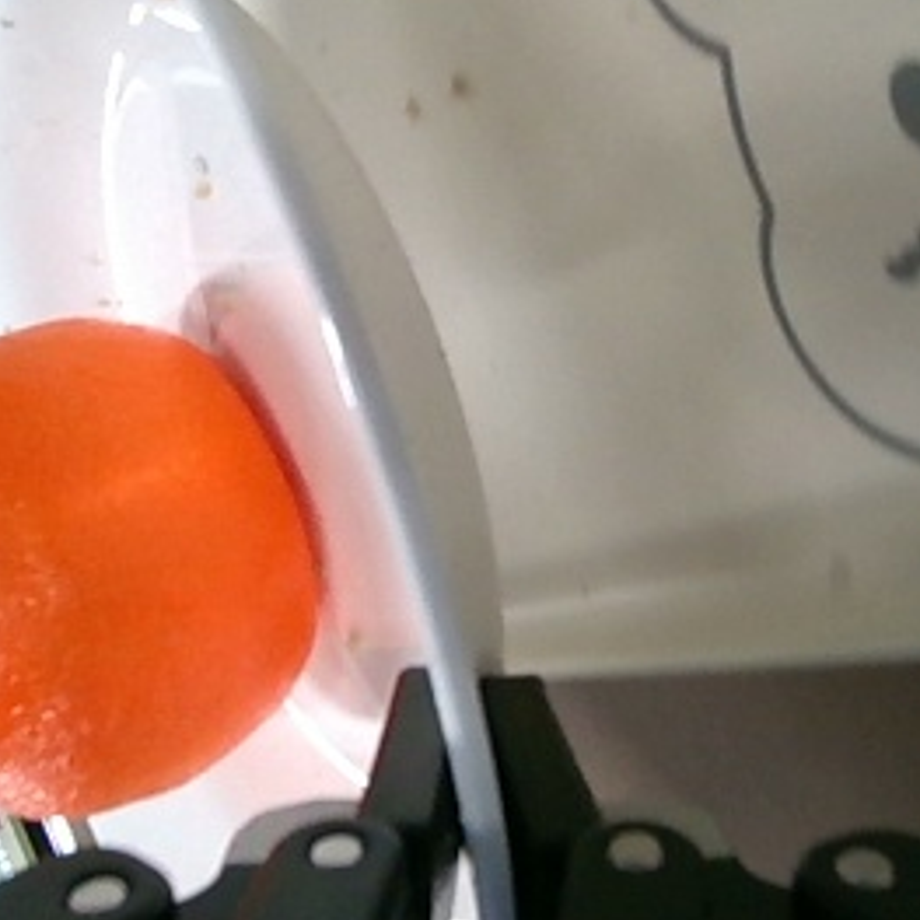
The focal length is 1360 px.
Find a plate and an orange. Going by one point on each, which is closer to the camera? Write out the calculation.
Plate: at (96, 141), depth ≈ 23.3 cm
Orange: at (78, 526), depth ≈ 18.8 cm
Depths: 18.8 < 23.3
Answer: orange
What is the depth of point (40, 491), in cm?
18.8
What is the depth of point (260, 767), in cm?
22.7
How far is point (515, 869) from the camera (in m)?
0.123
